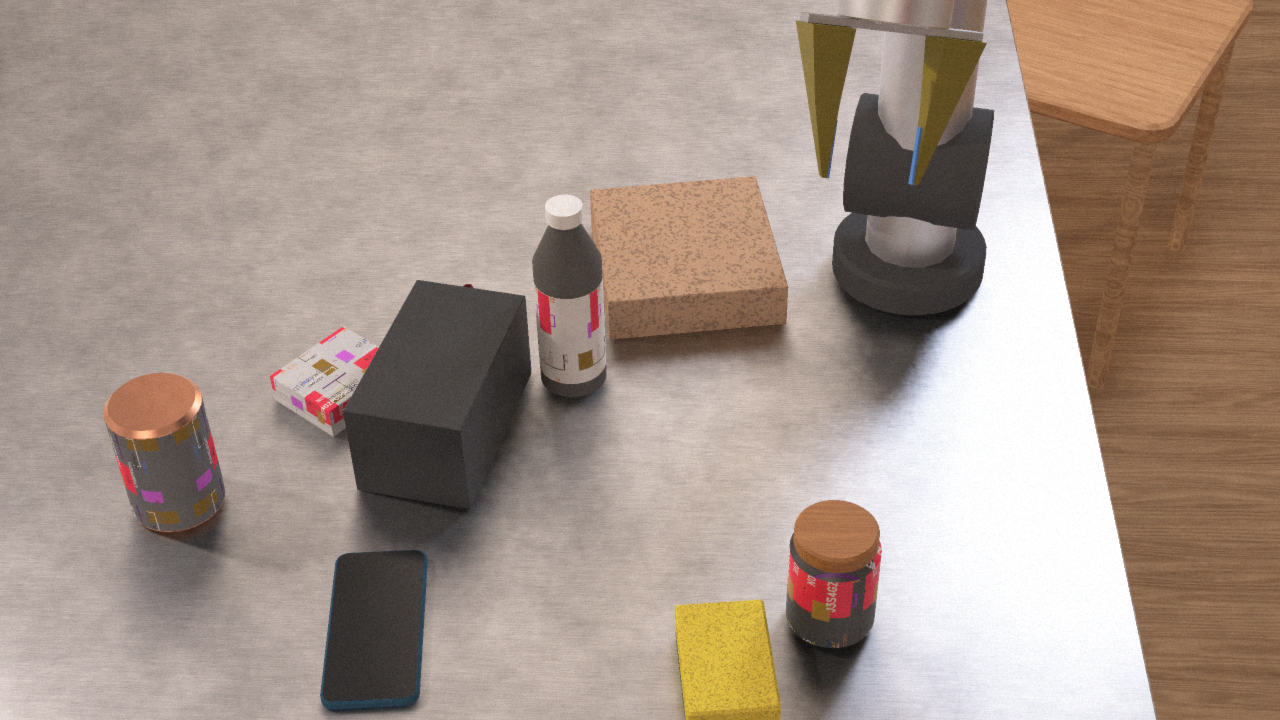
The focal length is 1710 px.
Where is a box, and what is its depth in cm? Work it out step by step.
Position in the image: (439, 394)
Edges: (390, 495), (483, 290)
Apparent size = √((483 − 390)² + (495 − 290)²) = 225 px
Physical size ≈ 18.9 cm
Depth = focal length × physical size / apparent size = 1710 × 18.9 / 225 = 143.6 cm
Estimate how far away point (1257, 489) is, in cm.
234.7
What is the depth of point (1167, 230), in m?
2.792
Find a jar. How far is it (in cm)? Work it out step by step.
Position in the image: (833, 574)
Edges: (829, 647), (838, 500)
Apparent size = √((838 − 829)² + (647 − 500)²) = 147 px
Physical size ≈ 10.9 cm
Depth = focal length × physical size / apparent size = 1710 × 10.9 / 147 = 126.8 cm
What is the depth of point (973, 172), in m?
1.445
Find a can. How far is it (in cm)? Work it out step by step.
Position in the image: (165, 451)
Edges: (145, 375), (184, 529)
Apparent size = √((184 − 145)² + (529 − 375)²) = 159 px
Physical size ≈ 12.6 cm
Depth = focal length × physical size / apparent size = 1710 × 12.6 / 159 = 135.5 cm
